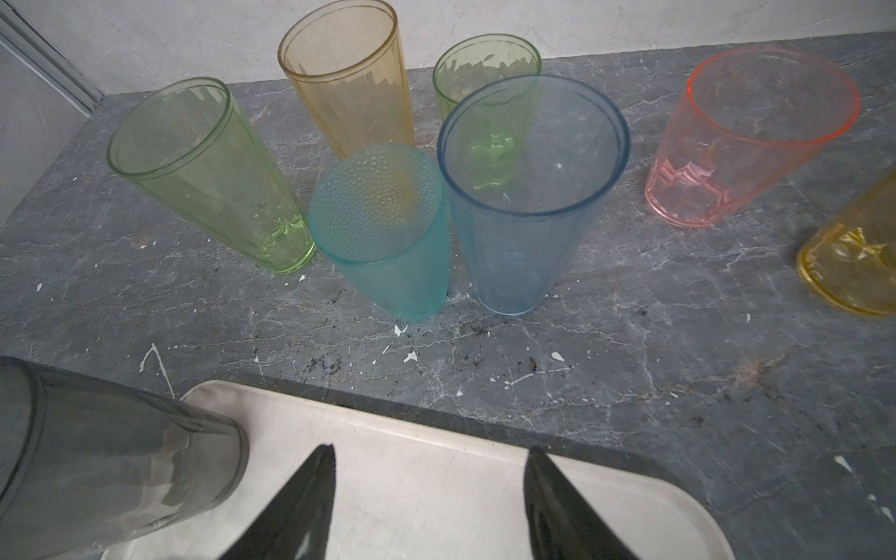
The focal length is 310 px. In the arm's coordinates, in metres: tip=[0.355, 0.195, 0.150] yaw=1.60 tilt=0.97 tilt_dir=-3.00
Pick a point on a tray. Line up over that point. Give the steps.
Tray: at (427, 485)
Going straight down, the gripper lands at: (458, 459)
Error right in the image ≈ -0.021 m
Error up in the image ≈ -0.014 m
Image right, in the arm's axes = (cos(yaw), sin(yaw)) = (cos(1.60), sin(1.60)) = (-0.029, 1.000)
Image up, in the arm's axes = (-sin(yaw), cos(yaw)) = (-1.000, -0.029)
Move = error right × image right + error up × image up = -0.021 × (-0.029, 1.000) + (-0.014) × (-1.000, -0.029) = (0.015, -0.021) m
New position = tip + move = (0.355, 0.195) + (0.015, -0.021) = (0.370, 0.174) m
Length of the move = √(0.015² + (-0.021)²) = 0.026 m
Already lined up (within 0.02 m)? 0.026 ≥ 0.02, so no
